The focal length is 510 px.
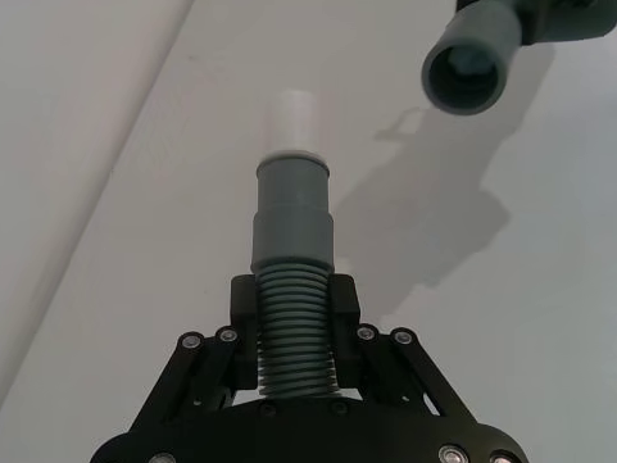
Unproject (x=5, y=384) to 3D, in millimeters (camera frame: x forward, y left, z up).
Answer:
(283, 178, -90)

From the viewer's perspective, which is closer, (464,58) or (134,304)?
(464,58)

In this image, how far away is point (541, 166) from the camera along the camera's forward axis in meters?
0.350

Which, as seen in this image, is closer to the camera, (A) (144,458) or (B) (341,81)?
(A) (144,458)

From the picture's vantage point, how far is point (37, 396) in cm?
26.9

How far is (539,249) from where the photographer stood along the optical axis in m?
0.302

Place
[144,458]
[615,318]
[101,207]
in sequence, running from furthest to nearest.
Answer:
[101,207], [615,318], [144,458]

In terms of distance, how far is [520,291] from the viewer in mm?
284

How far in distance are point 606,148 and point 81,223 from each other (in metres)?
0.380

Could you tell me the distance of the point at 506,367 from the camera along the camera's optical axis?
0.254 m

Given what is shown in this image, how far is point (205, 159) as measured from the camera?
0.401m

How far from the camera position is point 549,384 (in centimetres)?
24.7

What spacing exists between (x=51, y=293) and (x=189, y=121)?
0.636 ft

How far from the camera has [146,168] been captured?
40.3 cm

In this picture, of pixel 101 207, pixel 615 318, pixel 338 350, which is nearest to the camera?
pixel 338 350

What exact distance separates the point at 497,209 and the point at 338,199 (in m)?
0.102

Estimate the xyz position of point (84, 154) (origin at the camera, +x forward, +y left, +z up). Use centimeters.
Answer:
(41.9, 19.2, 6.6)

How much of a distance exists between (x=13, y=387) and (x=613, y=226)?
36.1 cm

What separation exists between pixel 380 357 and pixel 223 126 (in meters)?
0.337

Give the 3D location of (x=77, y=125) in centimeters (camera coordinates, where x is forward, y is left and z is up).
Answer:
(41.4, 19.5, 9.0)

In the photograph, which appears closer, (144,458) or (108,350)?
(144,458)

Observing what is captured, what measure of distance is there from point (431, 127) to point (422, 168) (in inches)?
1.91

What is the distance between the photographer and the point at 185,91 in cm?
48.1
